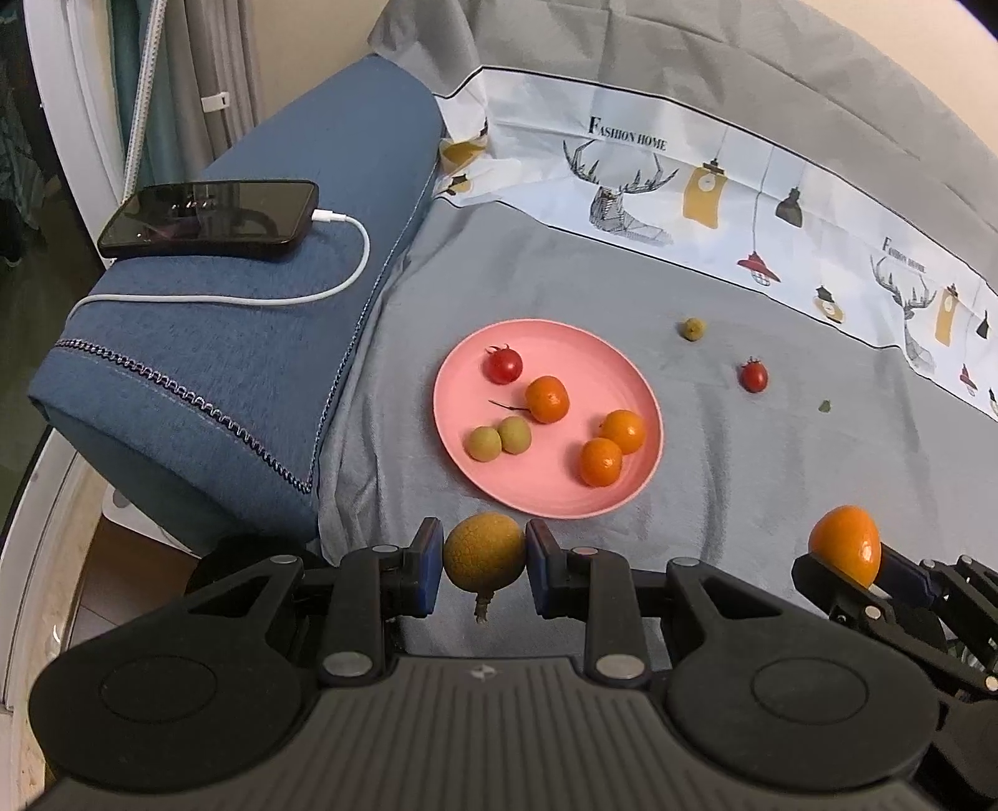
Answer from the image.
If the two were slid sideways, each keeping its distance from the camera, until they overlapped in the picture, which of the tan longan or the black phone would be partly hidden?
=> the black phone
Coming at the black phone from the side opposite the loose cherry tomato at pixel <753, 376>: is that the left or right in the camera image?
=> left
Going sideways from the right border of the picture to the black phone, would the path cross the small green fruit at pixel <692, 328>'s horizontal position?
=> yes
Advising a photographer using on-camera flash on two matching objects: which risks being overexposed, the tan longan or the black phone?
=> the tan longan
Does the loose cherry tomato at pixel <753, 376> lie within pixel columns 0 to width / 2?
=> no
